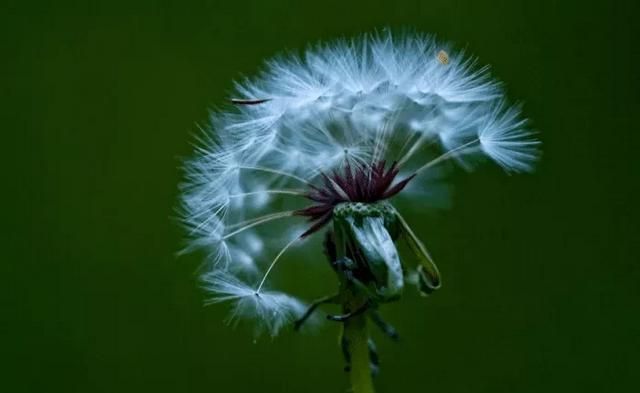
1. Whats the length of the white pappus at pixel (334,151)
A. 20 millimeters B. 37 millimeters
B
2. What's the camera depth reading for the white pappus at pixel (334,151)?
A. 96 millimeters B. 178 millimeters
B
